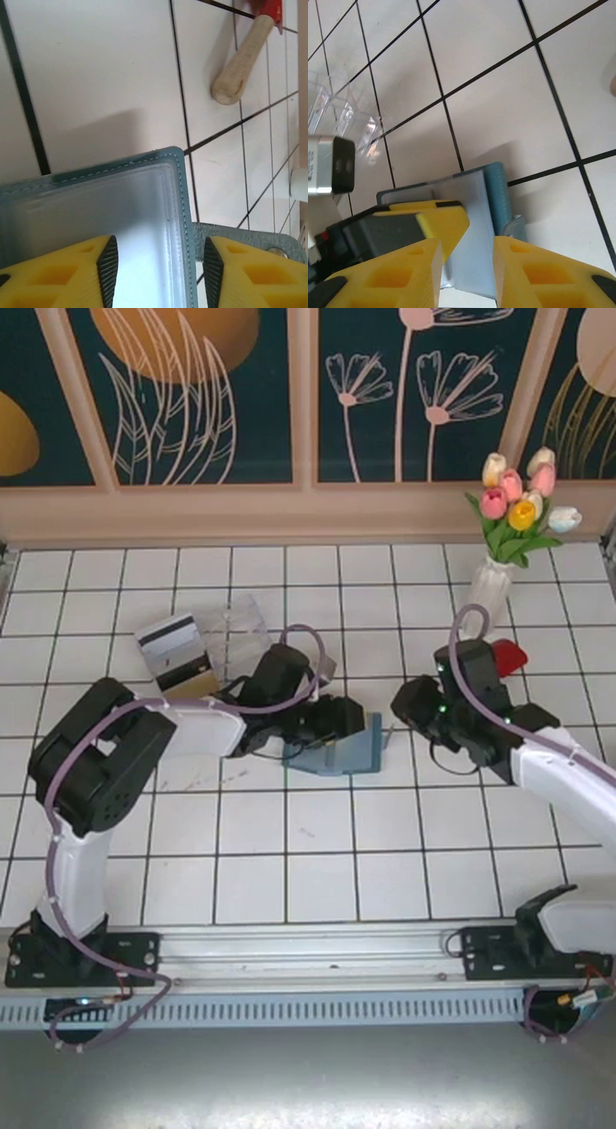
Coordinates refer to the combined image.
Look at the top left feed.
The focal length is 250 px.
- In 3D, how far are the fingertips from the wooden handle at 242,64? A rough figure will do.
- 6 inches.
